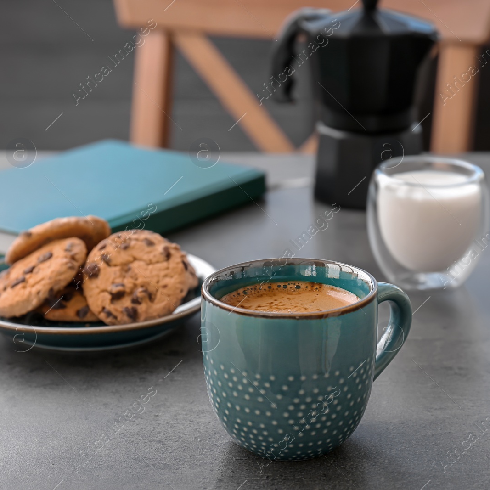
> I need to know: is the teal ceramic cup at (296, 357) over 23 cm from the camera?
yes
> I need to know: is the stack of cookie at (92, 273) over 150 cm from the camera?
no
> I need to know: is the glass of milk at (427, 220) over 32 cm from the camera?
yes
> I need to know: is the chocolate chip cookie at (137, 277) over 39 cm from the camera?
yes
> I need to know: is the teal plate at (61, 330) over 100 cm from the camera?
no
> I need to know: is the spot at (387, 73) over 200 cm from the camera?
no
